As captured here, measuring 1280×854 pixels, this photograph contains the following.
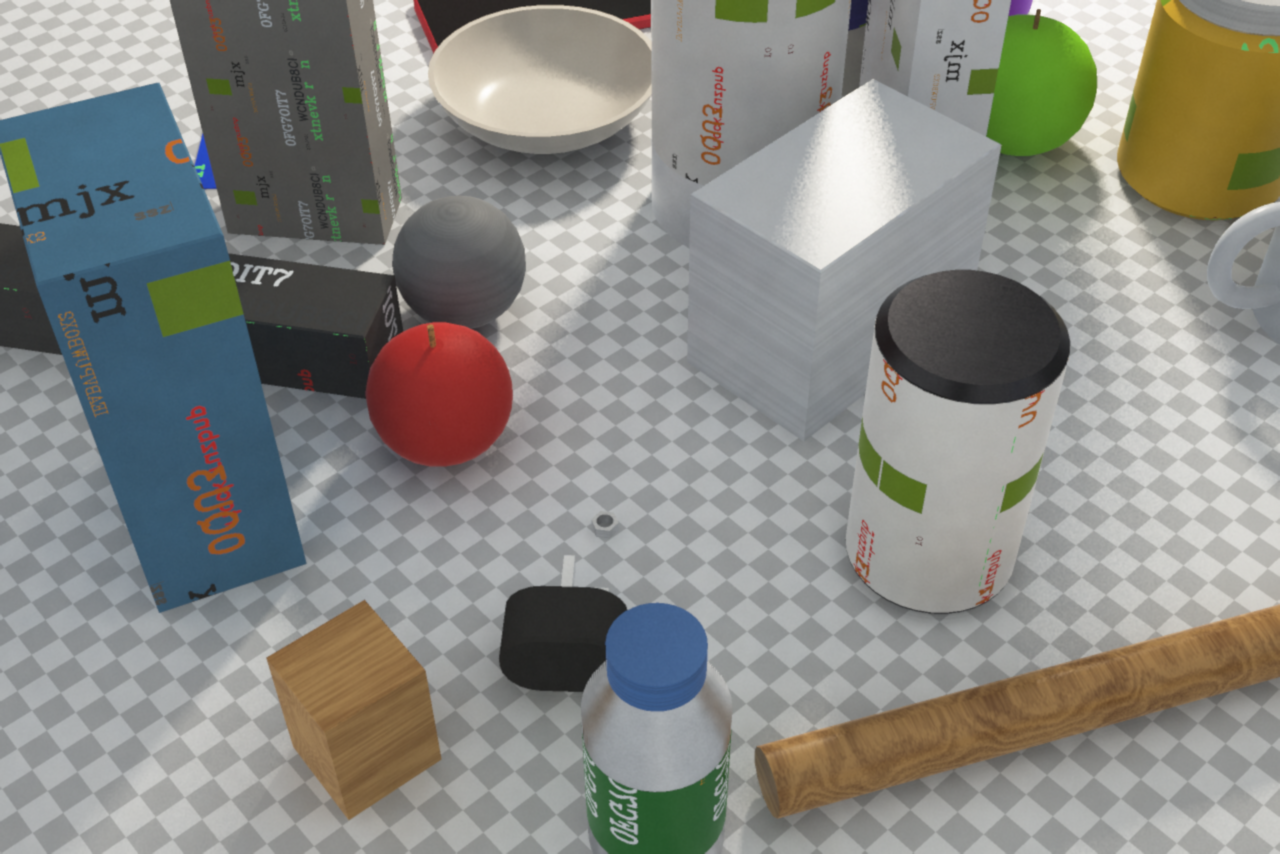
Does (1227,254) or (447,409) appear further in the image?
(1227,254)

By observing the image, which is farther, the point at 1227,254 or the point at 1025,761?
the point at 1227,254

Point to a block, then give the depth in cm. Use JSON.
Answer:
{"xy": [356, 708], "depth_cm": 50.8}

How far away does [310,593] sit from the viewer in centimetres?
61.0

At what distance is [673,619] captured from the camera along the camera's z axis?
467mm

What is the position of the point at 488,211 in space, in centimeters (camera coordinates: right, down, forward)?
(-6.6, -9.4, 68.5)

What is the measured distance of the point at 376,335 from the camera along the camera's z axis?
670 millimetres

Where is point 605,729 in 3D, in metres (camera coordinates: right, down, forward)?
(-0.010, 0.091, 0.471)

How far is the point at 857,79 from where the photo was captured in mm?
836

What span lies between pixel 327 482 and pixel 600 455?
0.373 feet

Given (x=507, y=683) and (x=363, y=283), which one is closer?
(x=507, y=683)

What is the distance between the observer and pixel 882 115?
26.17 inches

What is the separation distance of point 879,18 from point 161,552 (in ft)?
1.37

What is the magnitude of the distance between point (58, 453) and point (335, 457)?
11.7 cm

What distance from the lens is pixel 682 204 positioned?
2.420 feet

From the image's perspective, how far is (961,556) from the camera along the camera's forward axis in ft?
1.87

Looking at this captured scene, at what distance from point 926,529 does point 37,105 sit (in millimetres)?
547

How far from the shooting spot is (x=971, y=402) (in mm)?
514

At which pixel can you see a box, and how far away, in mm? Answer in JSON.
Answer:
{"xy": [153, 339], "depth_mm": 515}
